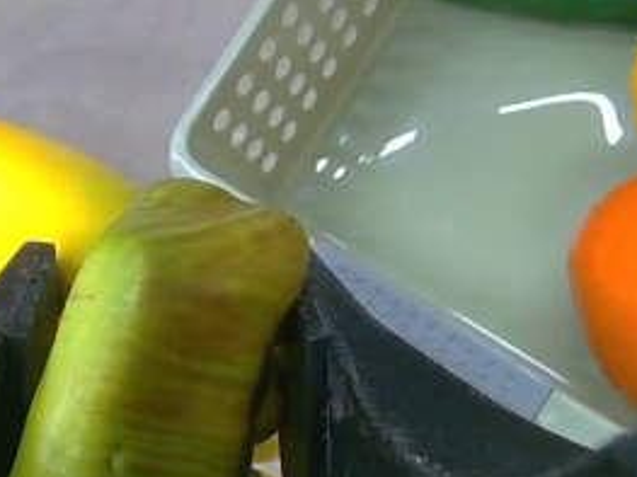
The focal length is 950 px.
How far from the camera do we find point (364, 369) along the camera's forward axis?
0.318 feet

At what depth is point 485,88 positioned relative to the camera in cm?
37.9

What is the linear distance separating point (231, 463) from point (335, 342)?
17 mm

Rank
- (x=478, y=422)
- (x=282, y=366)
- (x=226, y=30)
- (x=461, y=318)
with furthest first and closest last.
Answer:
(x=226, y=30) → (x=461, y=318) → (x=282, y=366) → (x=478, y=422)

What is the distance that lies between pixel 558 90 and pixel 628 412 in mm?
118

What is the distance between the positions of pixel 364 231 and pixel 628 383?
12.1cm

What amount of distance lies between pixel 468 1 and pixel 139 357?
306mm

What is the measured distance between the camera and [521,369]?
0.28 m

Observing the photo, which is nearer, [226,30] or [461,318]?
[461,318]

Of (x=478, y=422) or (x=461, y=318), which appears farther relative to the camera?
(x=461, y=318)

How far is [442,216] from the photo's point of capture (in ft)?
1.23

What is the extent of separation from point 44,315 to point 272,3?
0.23m

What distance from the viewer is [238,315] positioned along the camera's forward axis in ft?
0.36

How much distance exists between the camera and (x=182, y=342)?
0.337 ft

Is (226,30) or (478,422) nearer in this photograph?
(478,422)

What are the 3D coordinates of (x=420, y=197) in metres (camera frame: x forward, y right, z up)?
(0.378, 0.038, 0.016)

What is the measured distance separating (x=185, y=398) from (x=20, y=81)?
380 mm

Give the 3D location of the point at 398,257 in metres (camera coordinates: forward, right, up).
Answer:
(0.376, 0.030, -0.007)

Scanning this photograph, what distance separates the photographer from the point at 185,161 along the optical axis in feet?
1.03

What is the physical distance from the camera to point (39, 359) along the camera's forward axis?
0.11 m

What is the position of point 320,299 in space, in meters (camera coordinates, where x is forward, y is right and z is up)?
(0.120, 0.000, -0.007)

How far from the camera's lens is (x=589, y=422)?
271mm

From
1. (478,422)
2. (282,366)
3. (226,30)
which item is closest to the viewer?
(478,422)
